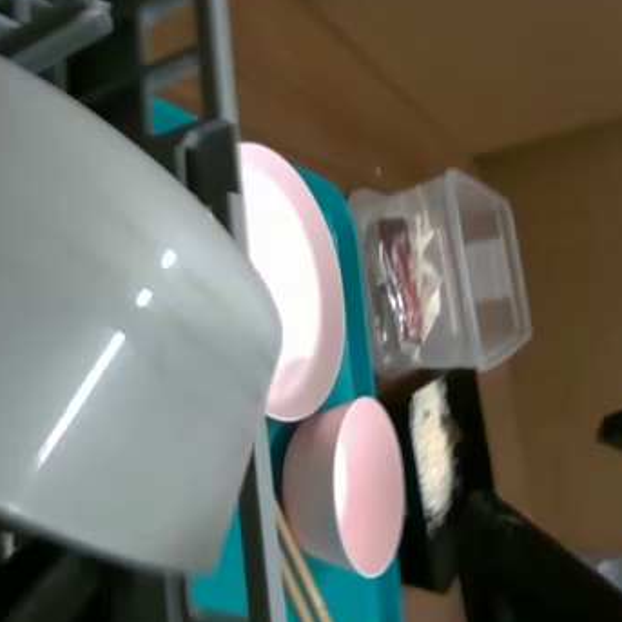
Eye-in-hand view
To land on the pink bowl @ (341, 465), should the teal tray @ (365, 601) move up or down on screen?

up

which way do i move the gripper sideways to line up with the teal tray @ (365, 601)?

right

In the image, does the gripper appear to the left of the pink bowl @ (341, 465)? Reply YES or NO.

YES

